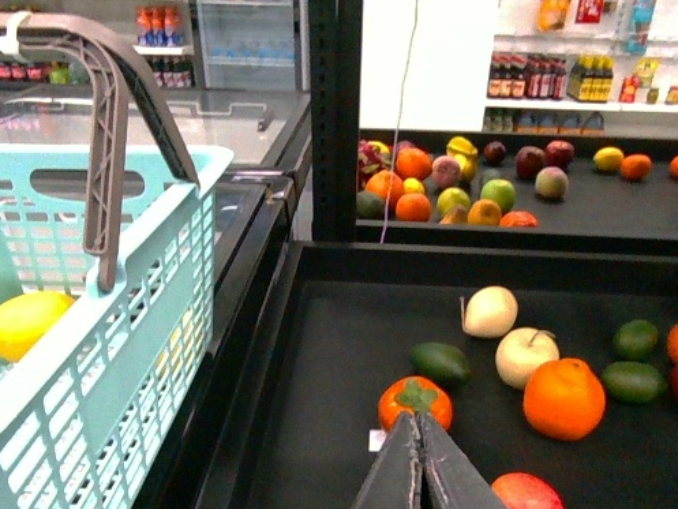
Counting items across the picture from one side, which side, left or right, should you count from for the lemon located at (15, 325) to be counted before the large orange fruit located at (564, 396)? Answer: left
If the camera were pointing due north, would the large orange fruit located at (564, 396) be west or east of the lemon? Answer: east
